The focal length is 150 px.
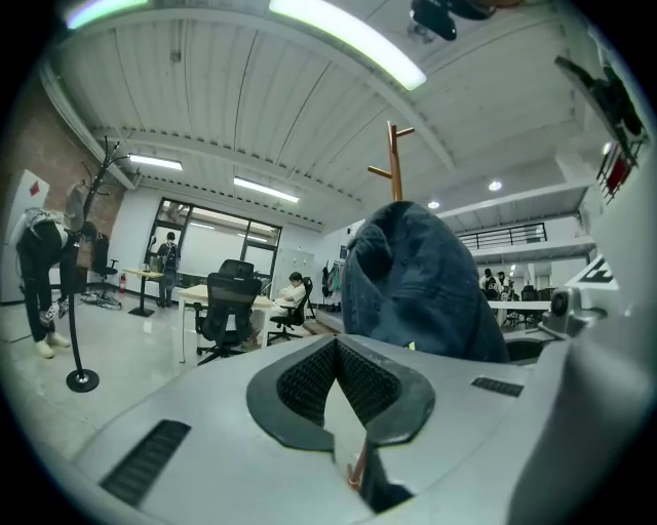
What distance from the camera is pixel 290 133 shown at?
1686 mm

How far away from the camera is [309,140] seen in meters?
1.804

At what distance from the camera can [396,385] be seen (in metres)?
0.050

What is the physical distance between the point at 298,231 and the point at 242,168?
2.198 meters

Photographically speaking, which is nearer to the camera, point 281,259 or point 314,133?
point 314,133

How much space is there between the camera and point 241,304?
134.5 cm

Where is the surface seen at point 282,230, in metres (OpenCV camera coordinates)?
(-1.329, -0.825, 4.081)

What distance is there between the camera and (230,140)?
1.736m

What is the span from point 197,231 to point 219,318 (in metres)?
3.376

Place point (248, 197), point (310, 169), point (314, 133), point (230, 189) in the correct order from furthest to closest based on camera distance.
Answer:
1. point (248, 197)
2. point (230, 189)
3. point (310, 169)
4. point (314, 133)

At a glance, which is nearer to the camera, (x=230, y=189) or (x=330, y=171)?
(x=330, y=171)

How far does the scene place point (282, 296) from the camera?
236.9cm

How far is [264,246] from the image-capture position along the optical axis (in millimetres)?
4060

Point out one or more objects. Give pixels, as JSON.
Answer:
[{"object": "cap", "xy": [75, 203]}]

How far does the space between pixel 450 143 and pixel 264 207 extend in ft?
13.765

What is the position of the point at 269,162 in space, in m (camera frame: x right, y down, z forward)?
(-1.033, -1.635, 2.231)

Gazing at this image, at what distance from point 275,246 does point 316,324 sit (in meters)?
2.366

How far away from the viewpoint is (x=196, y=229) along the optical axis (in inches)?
125.41
